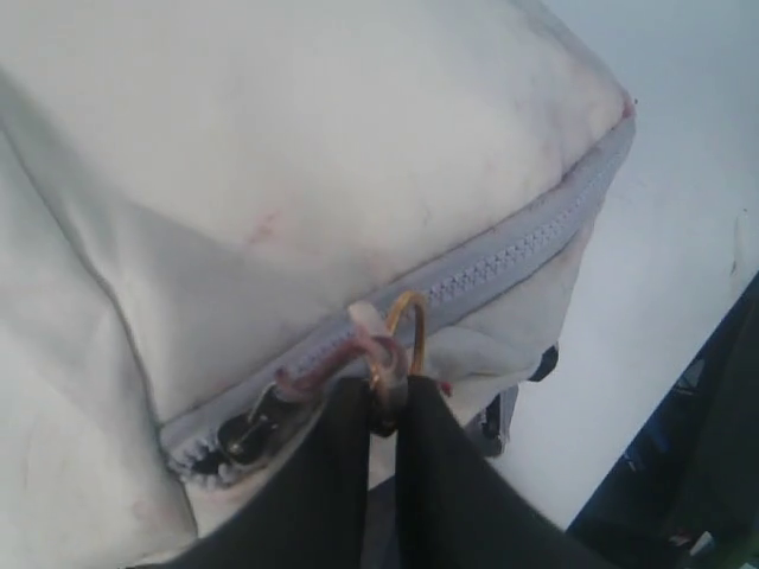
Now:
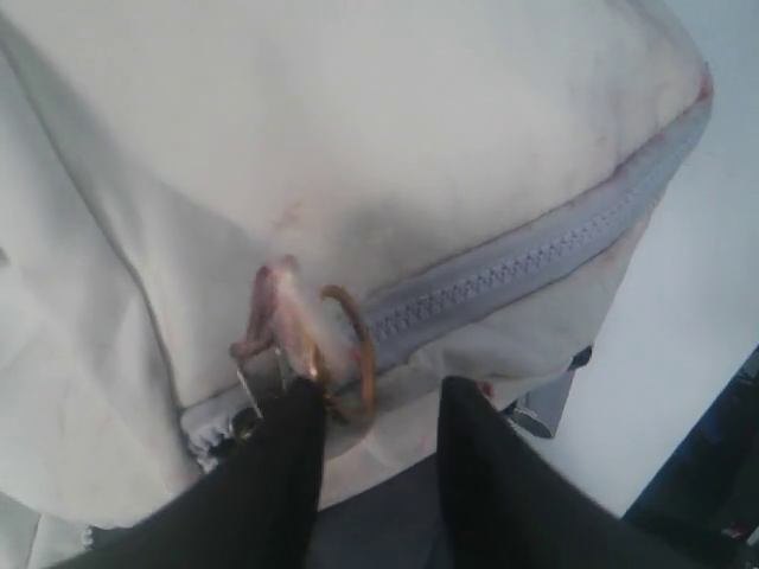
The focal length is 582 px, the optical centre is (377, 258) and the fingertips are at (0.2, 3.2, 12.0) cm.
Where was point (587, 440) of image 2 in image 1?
[535, 452]
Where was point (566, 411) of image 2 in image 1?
[514, 426]
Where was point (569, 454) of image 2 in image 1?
[518, 466]
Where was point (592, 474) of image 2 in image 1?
[540, 485]
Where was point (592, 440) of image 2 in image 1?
[539, 452]
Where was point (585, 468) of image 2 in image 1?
[533, 479]
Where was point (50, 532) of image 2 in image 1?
out of view
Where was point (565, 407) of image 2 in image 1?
[510, 425]
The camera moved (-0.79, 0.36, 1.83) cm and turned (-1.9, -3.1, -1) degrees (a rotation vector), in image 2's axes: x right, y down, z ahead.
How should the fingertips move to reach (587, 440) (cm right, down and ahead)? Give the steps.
Match in image 1: (535, 452)
Lens distortion: small
With the camera's turn undone = (535, 452) rotated by (1.9, 3.1, 1) degrees = (564, 437)
Shift in x = 564 - 587 = -23 px
Pixels from centre = 564 - 377 = 187 px
Depth = (focal length * move right - pixels from centre * move ahead) / shift = (582 * (-0.79) - 187 * 1.83) / (-23) = (-459.78 - 342.21) / (-23) = -801.99 / (-23) = 34.9 cm
Right of the camera = (x - centre x) * depth / focal length = (587 - 377) * 34.9 / 582 = 12.6 cm
Down from the camera = (y - centre y) * depth / focal length = (440 - 258) * 34.9 / 582 = 10.9 cm
Offset = (right, down, depth) - fingertips = (12.6, 10.9, 34.9) - (0.2, 3.2, 12.0) = (12.4, 7.7, 22.9) cm
Between the fingers? no
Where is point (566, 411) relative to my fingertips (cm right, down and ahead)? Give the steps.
Match in image 1: (514, 426)
Lens distortion: small
With the camera's turn undone = (514, 426) rotated by (1.9, 3.1, 1) degrees = (543, 410)
Shift in x = 543 - 566 = -23 px
Pixels from centre = 543 - 377 = 166 px
Depth = (focal length * move right - pixels from centre * move ahead) / shift = (582 * (-0.79) - 166 * 1.83) / (-23) = (-459.78 - 303.78) / (-23) = -763.56 / (-23) = 33.2 cm
Right of the camera = (x - centre x) * depth / focal length = (566 - 377) * 33.2 / 582 = 10.8 cm
Down from the camera = (y - centre y) * depth / focal length = (411 - 258) * 33.2 / 582 = 8.7 cm
Offset = (right, down, depth) - fingertips = (10.8, 8.7, 33.2) - (0.2, 3.2, 12.0) = (10.6, 5.5, 21.2) cm
Between the fingers? no
